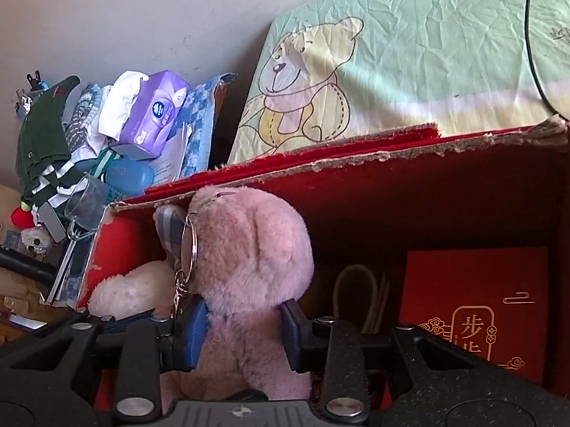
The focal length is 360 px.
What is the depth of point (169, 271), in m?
0.227
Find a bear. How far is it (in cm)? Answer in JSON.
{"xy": [250, 248], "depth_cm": 12.5}
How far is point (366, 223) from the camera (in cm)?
16.9
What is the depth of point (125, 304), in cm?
20.8
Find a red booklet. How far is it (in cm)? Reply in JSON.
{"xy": [470, 305], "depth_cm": 14.2}
